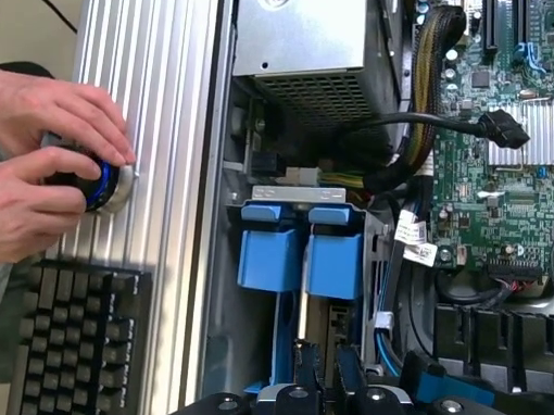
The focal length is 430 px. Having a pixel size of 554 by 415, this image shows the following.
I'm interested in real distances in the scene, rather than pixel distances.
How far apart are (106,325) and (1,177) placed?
147 mm

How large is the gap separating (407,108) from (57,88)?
0.998 feet

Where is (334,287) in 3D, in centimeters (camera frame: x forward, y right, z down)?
(18.4, 2.5, 3.4)

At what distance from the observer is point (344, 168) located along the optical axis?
31.6cm

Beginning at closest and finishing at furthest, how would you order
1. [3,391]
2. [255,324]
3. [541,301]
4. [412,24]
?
[255,324] < [541,301] < [412,24] < [3,391]

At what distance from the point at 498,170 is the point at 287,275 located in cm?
18.5

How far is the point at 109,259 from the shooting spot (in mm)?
423

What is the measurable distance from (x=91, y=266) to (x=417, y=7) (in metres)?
0.360

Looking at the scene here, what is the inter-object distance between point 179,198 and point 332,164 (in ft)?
0.526

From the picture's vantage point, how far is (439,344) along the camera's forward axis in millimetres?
223

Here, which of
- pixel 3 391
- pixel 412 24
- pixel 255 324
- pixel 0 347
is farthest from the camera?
pixel 3 391

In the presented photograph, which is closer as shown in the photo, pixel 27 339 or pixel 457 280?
pixel 457 280

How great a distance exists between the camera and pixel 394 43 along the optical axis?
270 millimetres

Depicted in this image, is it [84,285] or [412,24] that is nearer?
[412,24]

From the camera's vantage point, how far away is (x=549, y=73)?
0.937 ft

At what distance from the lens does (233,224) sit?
21.6 cm

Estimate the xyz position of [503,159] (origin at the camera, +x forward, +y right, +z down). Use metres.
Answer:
(0.284, 0.155, -0.033)

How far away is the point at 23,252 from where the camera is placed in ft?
1.206

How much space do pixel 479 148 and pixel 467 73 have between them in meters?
0.057

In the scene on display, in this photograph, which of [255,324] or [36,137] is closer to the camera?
[255,324]

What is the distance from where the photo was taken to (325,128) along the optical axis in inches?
10.56

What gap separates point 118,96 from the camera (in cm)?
44.5

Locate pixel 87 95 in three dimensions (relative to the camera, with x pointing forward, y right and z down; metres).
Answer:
(0.397, -0.175, -0.104)
